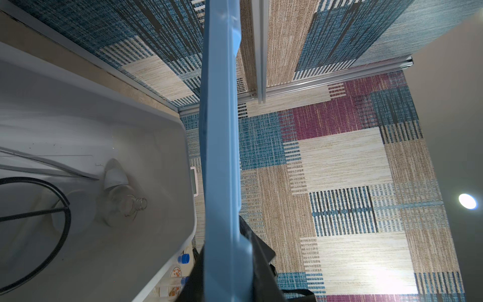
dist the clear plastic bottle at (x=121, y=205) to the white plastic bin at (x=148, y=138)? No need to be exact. Just about 13 centimetres.
